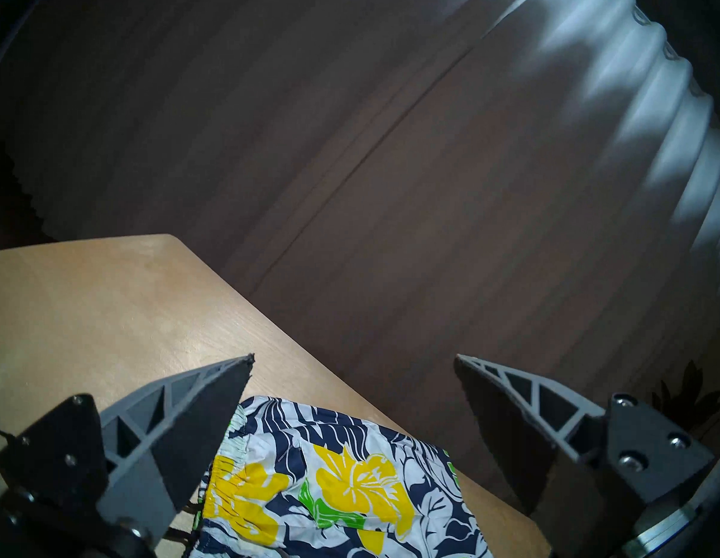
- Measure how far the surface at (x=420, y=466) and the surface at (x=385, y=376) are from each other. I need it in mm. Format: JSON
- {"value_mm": 656}
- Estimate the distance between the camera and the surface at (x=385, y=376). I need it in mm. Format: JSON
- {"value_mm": 1094}
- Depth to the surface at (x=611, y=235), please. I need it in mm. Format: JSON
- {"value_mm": 978}
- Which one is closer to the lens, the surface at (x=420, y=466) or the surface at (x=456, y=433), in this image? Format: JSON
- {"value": "surface at (x=420, y=466)"}
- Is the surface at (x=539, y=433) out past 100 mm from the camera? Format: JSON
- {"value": false}
